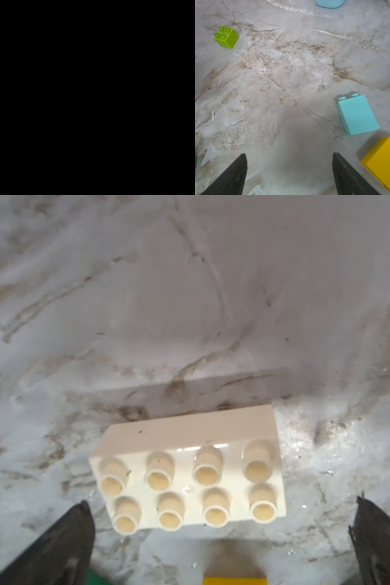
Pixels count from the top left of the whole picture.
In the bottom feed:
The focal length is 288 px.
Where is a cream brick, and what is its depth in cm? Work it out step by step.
Pixel: (188, 473)
Edge pixels: (98, 485), (280, 461)
Size in the image = √((280 − 98)² + (485 − 461)²) = 184 px
True size ≈ 6.0 cm
Depth = focal length × true size / size in the image = 288 × 6.0 / 184 = 9.4 cm
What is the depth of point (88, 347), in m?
0.10
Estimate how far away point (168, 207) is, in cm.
8.7
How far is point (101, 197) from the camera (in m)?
0.09
